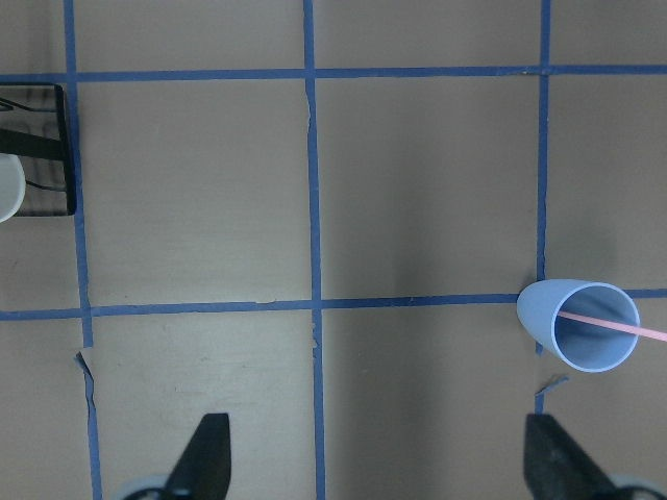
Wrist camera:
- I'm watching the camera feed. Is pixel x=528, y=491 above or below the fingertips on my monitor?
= below
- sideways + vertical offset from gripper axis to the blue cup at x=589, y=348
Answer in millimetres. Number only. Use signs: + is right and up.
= [229, -66]
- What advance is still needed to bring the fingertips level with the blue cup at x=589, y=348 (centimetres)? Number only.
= 29
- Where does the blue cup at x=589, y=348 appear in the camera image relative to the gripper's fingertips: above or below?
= above
